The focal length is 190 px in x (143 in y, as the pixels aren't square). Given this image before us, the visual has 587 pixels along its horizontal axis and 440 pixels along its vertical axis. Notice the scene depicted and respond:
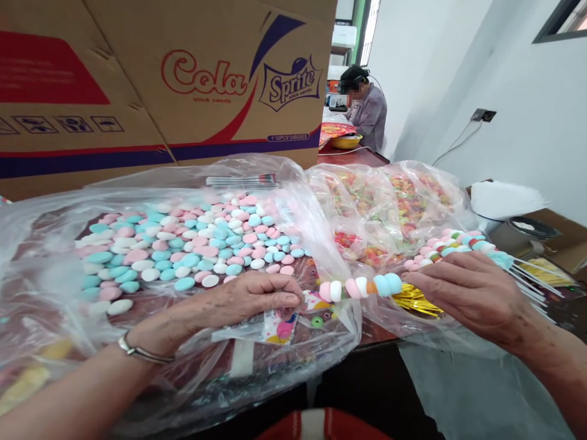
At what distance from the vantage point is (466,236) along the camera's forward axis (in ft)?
1.01

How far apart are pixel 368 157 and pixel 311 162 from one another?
1.605 ft

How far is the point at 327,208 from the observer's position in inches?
17.63

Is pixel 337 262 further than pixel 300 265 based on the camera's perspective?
No

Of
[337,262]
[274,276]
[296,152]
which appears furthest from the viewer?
[296,152]

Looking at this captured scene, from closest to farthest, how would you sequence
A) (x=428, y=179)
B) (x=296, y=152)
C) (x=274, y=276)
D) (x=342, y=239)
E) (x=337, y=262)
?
(x=274, y=276) < (x=337, y=262) < (x=342, y=239) < (x=428, y=179) < (x=296, y=152)

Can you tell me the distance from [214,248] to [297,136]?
1.550ft

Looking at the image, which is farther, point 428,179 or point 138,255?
point 428,179

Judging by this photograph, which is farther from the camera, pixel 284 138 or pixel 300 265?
pixel 284 138

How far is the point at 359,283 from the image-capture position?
0.20 meters

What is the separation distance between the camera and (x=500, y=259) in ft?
0.94

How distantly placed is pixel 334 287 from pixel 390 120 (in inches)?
95.72

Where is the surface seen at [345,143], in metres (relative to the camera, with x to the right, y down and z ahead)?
(0.283, -0.541, 0.985)

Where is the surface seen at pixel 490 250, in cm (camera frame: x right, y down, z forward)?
(34.0, 7.1, 27.1)

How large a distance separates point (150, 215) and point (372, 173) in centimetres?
52.5

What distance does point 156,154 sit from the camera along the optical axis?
46.8 cm

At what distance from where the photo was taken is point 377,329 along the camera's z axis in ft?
0.88

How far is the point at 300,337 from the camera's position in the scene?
27.8 centimetres

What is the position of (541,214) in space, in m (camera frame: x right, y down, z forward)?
(0.869, -0.027, 0.513)

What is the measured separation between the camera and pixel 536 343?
11.8cm

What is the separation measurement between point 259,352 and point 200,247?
0.24 meters

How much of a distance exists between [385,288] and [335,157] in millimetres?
946

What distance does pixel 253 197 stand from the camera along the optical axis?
1.437 feet
